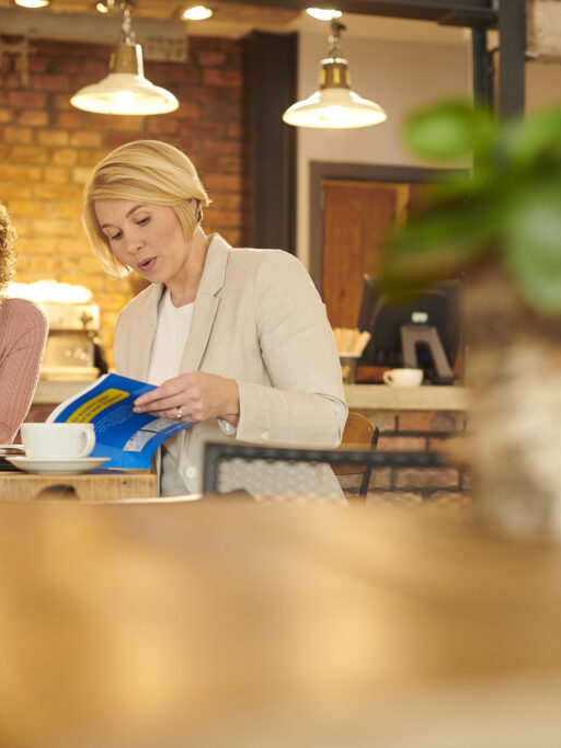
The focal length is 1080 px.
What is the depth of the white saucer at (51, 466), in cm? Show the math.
Edge pixels: (6, 459), (107, 461)
Real size ≈ 14.3 cm
Size in the image = √((107 - 6)² + (461 - 459)²) = 101 px
Distance = focal length × real size / size in the image = 1080 × 14.3 / 101 = 152.9 cm
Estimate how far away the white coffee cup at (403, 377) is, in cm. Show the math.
Edge pixels: (382, 377), (423, 377)
Real size ≈ 13.8 cm
Size in the image = 423 - 382 = 41 px
Distance = focal length × real size / size in the image = 1080 × 13.8 / 41 = 363.5 cm
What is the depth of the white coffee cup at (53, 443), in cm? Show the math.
Edge pixels: (21, 442), (94, 440)
Real size ≈ 10.4 cm
Size in the image = √((94 - 21)² + (442 - 440)²) = 73 px
Distance = focal length × real size / size in the image = 1080 × 10.4 / 73 = 153.9 cm
